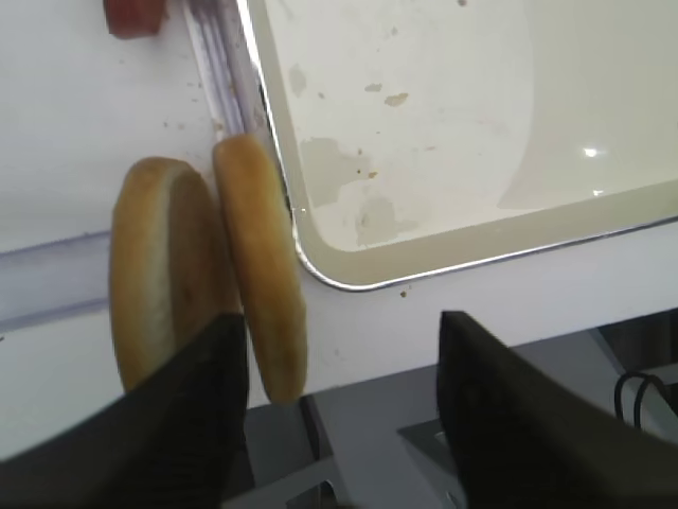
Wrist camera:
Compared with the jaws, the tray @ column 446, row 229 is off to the right.
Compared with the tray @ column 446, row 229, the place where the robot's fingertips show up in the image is lower.
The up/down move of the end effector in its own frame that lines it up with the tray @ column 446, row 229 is 2.0 centimetres down.
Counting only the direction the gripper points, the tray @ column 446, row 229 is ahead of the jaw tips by 12.8 centimetres.
